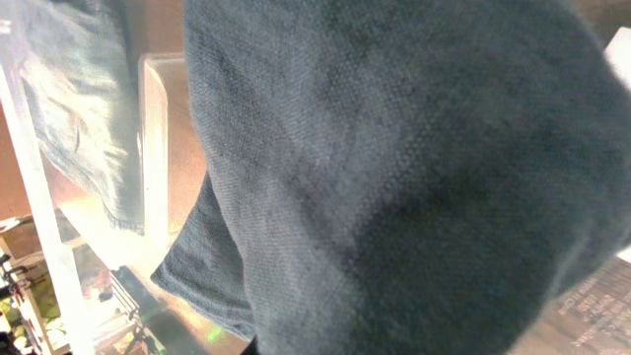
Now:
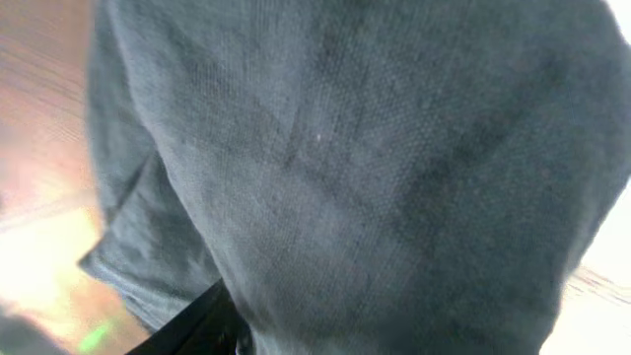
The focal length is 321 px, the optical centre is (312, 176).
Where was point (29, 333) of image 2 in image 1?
[170, 320]
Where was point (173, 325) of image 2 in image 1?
on the gripper
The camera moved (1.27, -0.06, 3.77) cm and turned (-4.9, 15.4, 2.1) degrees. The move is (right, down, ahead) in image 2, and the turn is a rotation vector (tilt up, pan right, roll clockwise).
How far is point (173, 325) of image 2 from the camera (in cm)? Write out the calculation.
In image 1: it moves with the camera, so can't triangulate
Depth by eye ≈ 6.5 cm
